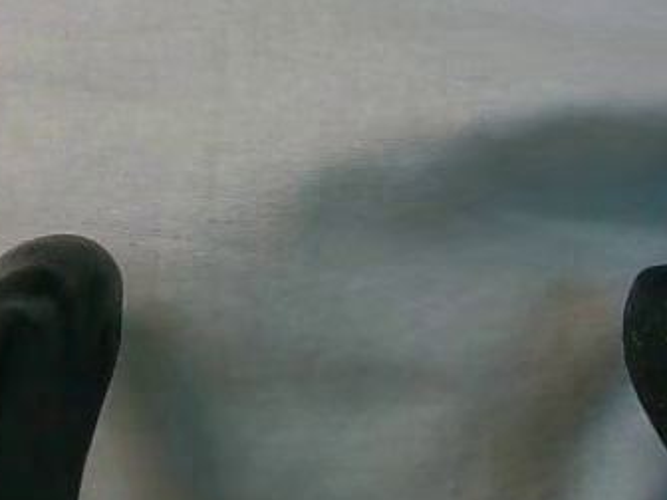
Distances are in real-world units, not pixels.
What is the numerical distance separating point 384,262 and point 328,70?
2.9 cm

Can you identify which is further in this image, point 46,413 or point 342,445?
point 342,445

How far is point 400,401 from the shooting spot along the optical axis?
11.4cm

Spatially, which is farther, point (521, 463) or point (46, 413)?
point (521, 463)

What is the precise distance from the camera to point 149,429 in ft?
0.37

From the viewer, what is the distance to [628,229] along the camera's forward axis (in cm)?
12.4

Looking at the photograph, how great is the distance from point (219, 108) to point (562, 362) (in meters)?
0.06

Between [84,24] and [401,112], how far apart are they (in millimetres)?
55

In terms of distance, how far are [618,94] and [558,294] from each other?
0.03 meters

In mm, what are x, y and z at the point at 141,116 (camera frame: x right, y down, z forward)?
(-27, -19, 117)

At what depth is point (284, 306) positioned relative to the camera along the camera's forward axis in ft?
0.36

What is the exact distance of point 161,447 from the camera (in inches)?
4.49

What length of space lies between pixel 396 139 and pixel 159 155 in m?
0.03

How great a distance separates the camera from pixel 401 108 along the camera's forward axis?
0.11 metres

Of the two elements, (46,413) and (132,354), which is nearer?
(46,413)

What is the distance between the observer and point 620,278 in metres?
0.12

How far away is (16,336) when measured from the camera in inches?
2.88

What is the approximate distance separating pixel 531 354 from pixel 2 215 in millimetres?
77

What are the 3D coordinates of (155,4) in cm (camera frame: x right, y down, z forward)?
(-2.8, -3.9, 12.9)

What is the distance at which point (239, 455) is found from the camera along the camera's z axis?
0.375 feet

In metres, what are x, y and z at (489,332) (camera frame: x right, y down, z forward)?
(0.022, 0.012, 0.116)
